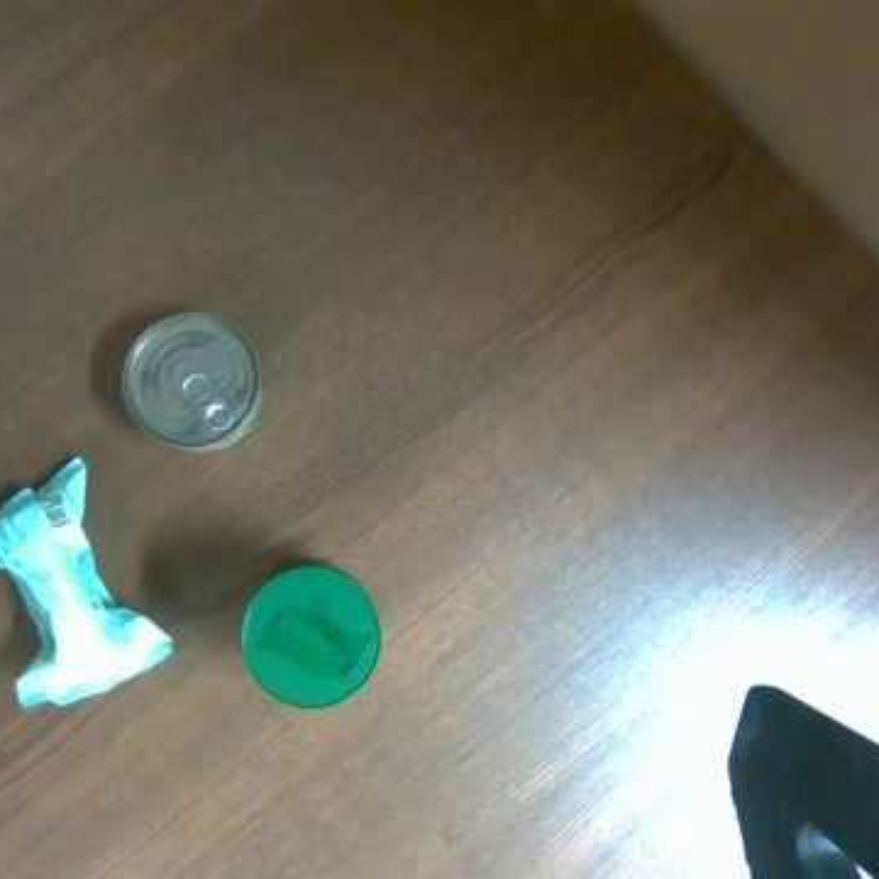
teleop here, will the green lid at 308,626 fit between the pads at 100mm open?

yes

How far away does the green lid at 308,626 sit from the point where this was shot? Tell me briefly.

I'd say 371mm.

